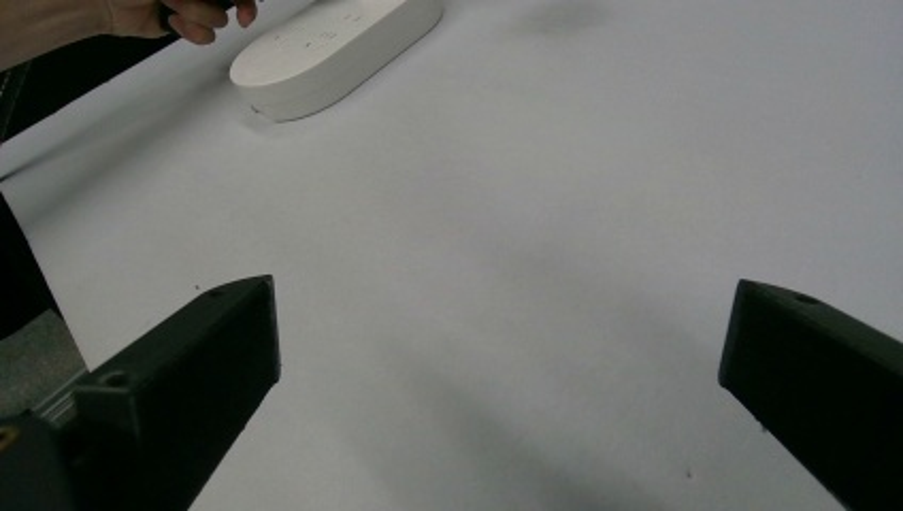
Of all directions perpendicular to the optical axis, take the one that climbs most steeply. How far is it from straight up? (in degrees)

49

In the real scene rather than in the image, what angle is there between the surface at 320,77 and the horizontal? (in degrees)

89

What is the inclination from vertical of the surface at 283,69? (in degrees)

87

